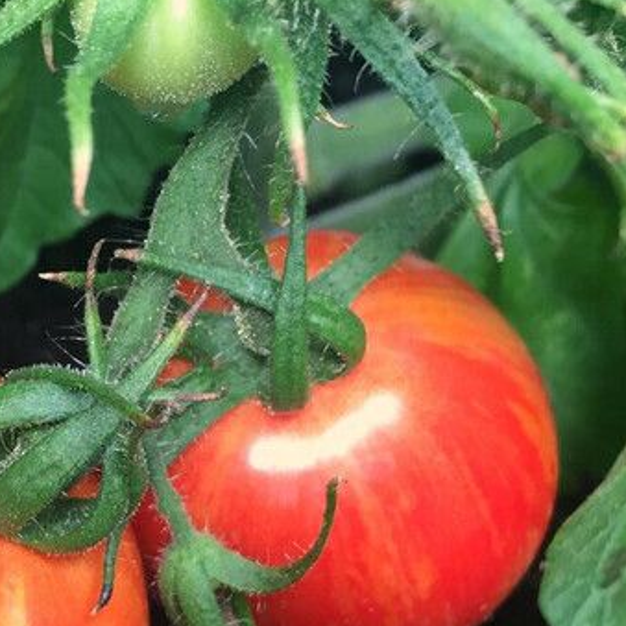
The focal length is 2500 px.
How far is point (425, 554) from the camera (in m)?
0.256
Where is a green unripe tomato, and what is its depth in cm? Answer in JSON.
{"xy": [172, 43], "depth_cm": 23.7}
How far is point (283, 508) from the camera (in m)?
0.255
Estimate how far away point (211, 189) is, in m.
0.254
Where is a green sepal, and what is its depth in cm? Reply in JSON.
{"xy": [396, 67], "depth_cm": 22.8}
